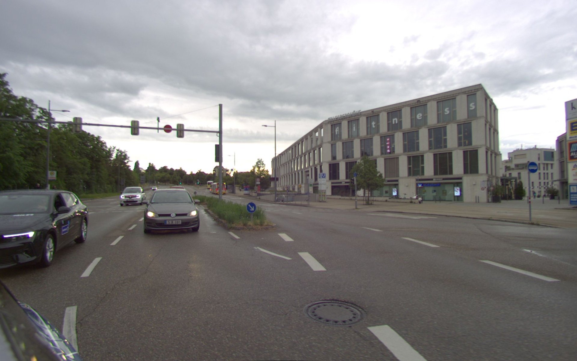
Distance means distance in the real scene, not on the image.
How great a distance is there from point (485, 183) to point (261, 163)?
1325 inches

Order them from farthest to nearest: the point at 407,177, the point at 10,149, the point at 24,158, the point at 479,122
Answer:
the point at 407,177
the point at 479,122
the point at 24,158
the point at 10,149

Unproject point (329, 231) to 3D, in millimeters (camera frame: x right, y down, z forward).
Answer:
(1761, 1925, 11534)

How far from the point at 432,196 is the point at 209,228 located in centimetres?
6204

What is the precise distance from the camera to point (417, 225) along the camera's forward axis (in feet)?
46.5

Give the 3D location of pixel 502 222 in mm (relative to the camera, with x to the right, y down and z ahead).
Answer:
(12075, 2286, 16594)

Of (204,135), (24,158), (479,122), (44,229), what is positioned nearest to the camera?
(44,229)

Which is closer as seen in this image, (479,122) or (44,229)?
(44,229)

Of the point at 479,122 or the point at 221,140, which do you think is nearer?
the point at 221,140

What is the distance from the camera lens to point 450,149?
45102mm

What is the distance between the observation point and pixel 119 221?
50.1 ft

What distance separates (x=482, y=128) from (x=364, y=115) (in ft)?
63.7

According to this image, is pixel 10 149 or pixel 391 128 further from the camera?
pixel 391 128

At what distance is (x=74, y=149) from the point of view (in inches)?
2205

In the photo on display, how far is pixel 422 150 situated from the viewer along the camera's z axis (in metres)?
48.1

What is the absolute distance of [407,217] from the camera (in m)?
19.2

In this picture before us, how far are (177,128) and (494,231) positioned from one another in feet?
66.8

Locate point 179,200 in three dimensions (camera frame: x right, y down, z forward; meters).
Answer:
(-4.29, 0.84, 12.35)

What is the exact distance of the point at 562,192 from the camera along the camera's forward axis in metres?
59.8

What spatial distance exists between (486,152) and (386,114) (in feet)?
53.9

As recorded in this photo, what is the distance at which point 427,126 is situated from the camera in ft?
157

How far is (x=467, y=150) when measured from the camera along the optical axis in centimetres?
4358

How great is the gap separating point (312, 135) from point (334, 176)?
47.3 feet
